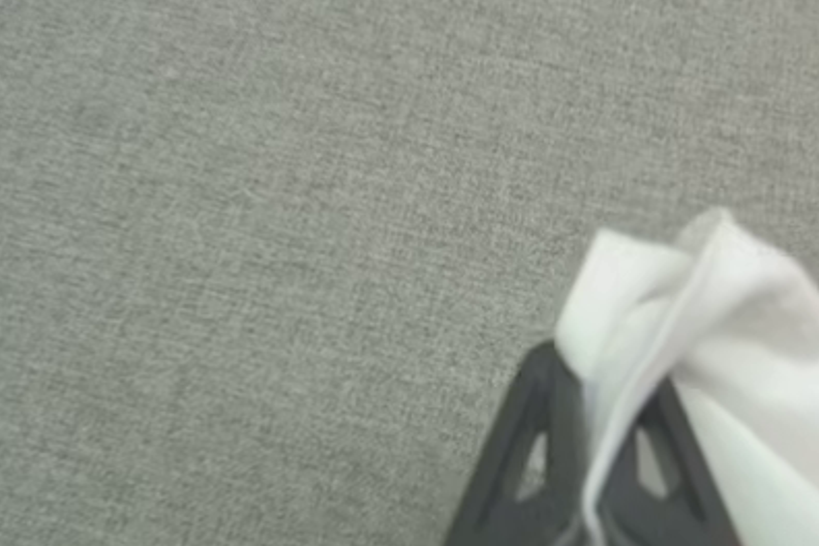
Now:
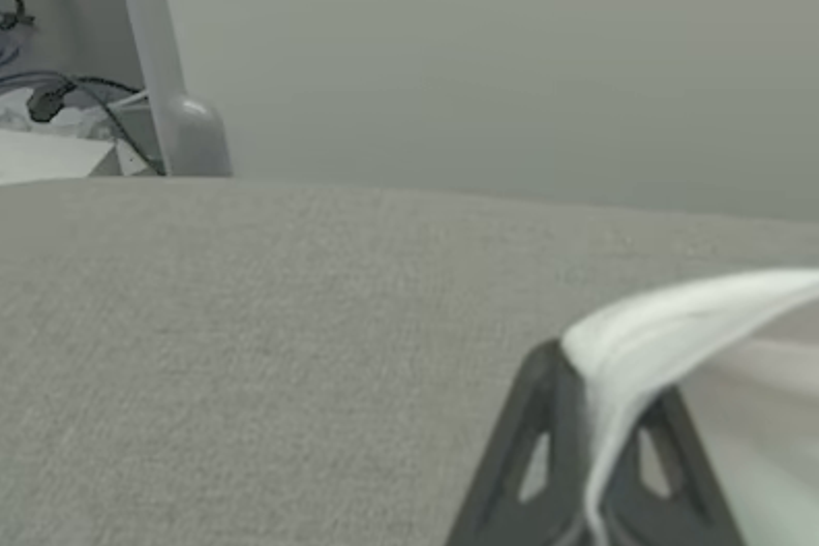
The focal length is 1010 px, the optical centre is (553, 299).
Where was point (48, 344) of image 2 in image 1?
out of view
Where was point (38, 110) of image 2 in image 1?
out of view
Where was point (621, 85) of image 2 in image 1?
out of view
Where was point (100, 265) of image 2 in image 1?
out of view
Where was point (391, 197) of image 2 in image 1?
out of view
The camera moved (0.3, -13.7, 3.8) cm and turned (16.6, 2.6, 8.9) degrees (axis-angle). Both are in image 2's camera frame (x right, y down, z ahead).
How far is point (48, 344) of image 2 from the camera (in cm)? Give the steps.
Match in image 1: out of view, so can't triangulate
Depth ≈ 34.7 cm
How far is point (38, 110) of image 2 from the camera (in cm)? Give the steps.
Match in image 1: out of view, so can't triangulate
Depth ≈ 109.9 cm
